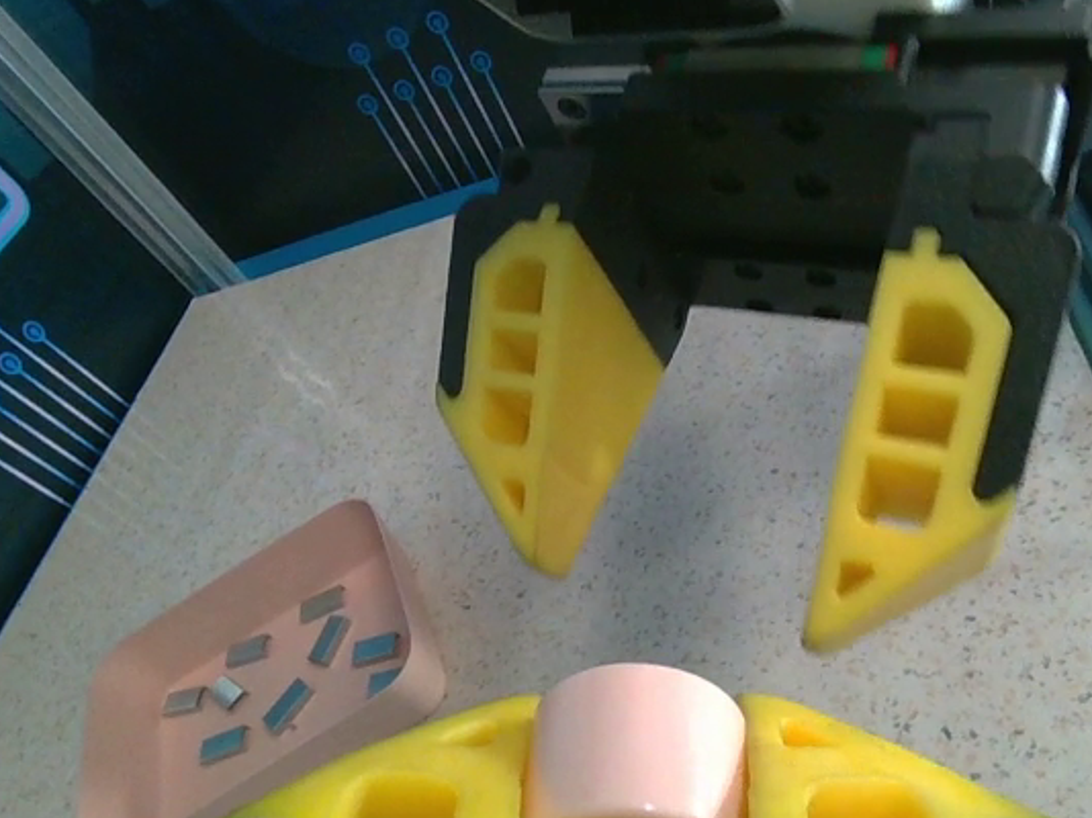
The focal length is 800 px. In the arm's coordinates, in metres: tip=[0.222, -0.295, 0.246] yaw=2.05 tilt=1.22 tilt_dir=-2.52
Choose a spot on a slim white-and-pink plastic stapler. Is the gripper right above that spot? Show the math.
Slim white-and-pink plastic stapler: at (639, 774)
Going straight down, the gripper lands at: (634, 747)
Gap right in the image ≈ 0.010 m
Gap up in the image ≈ -0.012 m
Image right, in the arm's axes = (cos(yaw), sin(yaw)) = (cos(2.05), sin(2.05)) = (-0.461, 0.887)
Image up, in the arm's axes = (-sin(yaw), cos(yaw)) = (-0.887, -0.461)
Move = gap right × image right + gap up × image up = 0.010 × (-0.461, 0.887) + (-0.012) × (-0.887, -0.461) = (0.006, 0.014) m
Target = tip + move = (0.222, -0.295) + (0.006, 0.014) = (0.228, -0.281) m
Length of the move = √(0.006² + 0.014²) = 0.015 m
Lined up (within 0.02 m)? 0.015 < 0.02, so yes
